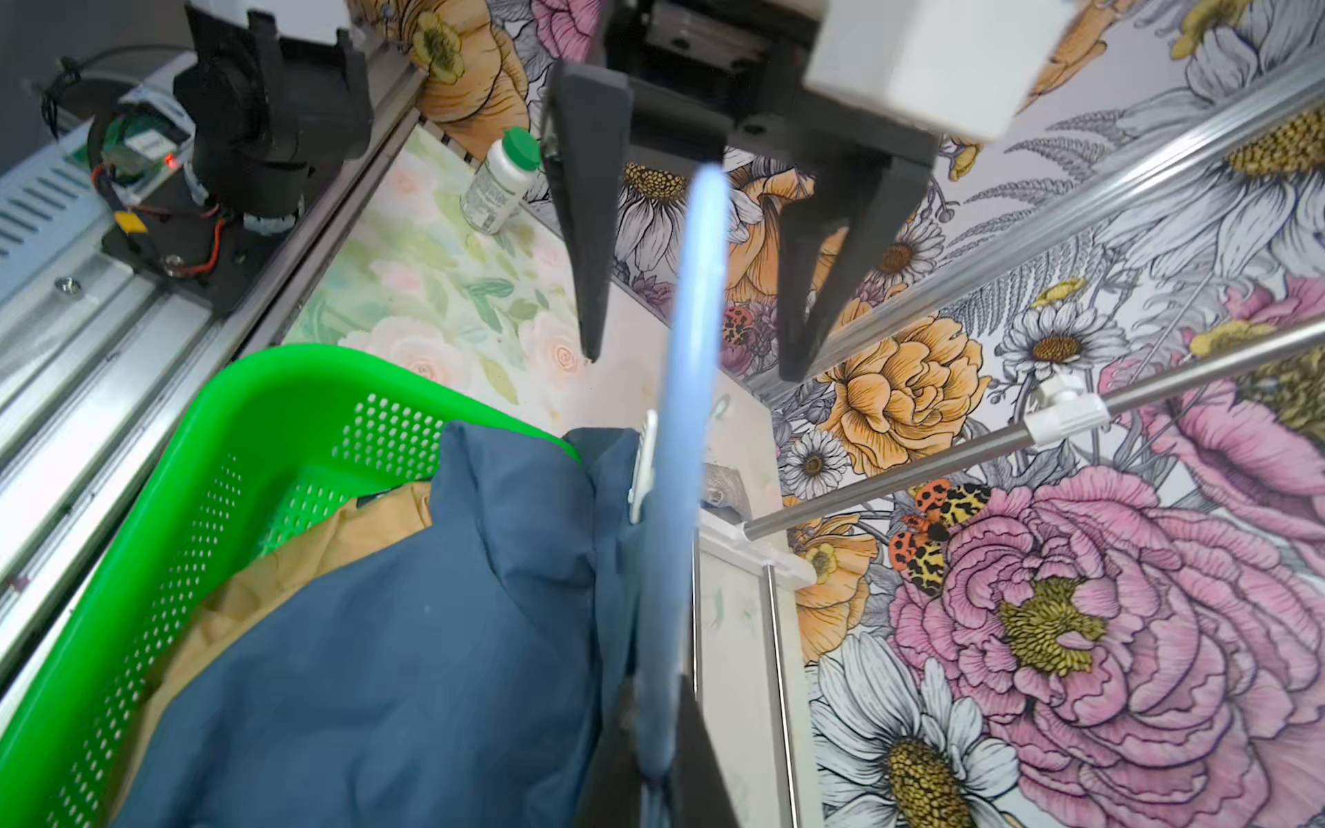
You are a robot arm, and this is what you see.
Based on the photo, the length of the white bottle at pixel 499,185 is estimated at 0.111m.
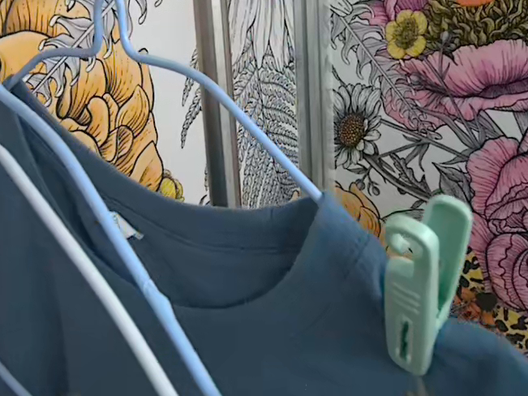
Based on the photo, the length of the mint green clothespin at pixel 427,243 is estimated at 0.052m.
